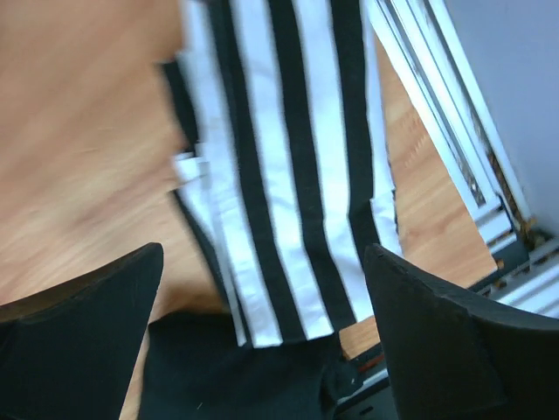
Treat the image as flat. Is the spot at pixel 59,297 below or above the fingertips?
Below.
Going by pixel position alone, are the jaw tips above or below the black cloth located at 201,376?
Above.
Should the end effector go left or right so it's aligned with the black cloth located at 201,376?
Left.
